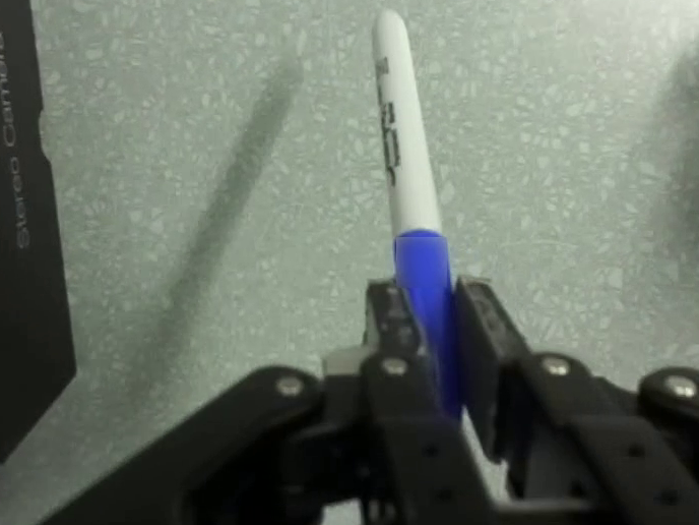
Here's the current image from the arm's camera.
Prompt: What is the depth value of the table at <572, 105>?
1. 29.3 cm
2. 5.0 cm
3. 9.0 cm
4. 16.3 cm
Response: 1.

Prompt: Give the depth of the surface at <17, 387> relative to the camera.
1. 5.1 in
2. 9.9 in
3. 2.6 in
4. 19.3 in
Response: 2.

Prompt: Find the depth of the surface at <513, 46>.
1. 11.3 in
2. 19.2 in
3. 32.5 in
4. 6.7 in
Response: 1.

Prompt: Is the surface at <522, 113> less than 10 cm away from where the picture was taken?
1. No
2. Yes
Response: 1.

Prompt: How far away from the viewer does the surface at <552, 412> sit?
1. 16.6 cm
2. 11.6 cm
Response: 2.

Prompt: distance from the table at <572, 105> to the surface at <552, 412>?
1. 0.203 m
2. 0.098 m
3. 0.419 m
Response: 1.

